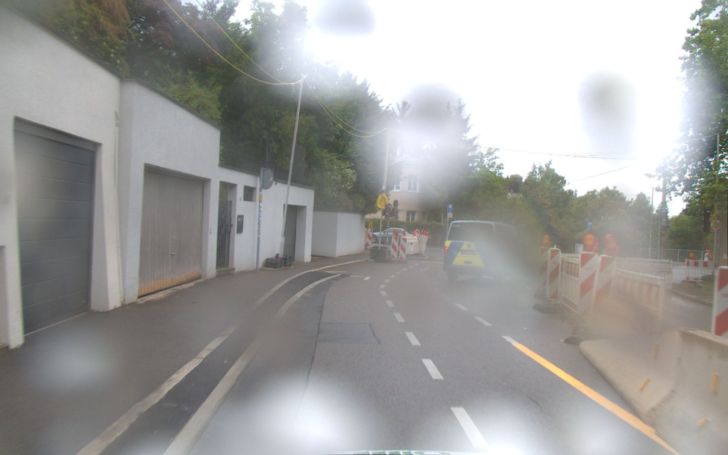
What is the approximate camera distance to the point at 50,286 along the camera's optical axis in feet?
25.9

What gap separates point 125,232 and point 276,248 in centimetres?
1075

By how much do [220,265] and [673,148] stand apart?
76.4 feet

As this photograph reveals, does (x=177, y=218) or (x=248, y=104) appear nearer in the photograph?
(x=177, y=218)

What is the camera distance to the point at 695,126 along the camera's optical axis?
26348 mm

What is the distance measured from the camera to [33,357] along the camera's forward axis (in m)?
6.36

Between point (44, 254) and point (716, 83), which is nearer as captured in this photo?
point (44, 254)

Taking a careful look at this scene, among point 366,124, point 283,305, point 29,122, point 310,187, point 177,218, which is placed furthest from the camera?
point 366,124

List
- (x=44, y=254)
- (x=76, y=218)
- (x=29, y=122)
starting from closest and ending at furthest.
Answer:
(x=29, y=122) → (x=44, y=254) → (x=76, y=218)

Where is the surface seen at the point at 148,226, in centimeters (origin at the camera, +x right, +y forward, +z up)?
(-399, 1104, -5)

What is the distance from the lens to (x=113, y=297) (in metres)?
9.38

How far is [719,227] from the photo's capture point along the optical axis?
27093 millimetres

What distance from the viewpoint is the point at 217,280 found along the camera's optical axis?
48.3 feet

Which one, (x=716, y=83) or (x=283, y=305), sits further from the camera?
(x=716, y=83)

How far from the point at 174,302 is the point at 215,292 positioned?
1783 millimetres

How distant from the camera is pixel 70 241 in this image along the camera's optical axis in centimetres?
841

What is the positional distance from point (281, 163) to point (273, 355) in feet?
47.3

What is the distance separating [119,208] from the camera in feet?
32.3

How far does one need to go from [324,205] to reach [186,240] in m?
15.5

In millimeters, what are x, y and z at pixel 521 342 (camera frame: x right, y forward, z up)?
(2187, 8832, -1625)

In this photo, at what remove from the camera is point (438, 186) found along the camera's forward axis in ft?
177

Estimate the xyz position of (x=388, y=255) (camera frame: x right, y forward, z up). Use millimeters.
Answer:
(834, 28177, -1397)

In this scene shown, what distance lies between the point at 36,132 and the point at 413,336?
556 centimetres
